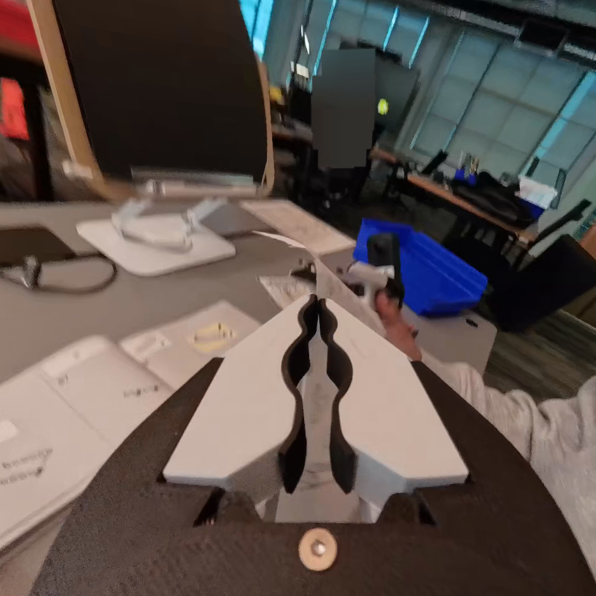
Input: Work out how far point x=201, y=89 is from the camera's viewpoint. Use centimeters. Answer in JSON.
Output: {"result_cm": 49.9}
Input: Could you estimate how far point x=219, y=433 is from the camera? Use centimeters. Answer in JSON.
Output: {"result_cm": 7.2}
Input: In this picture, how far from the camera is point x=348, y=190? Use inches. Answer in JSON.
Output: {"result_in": 117.2}
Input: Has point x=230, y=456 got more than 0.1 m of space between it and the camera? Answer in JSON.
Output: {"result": false}
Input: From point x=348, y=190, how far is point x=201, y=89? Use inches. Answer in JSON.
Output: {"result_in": 103.8}
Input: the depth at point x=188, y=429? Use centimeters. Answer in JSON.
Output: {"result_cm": 7.3}
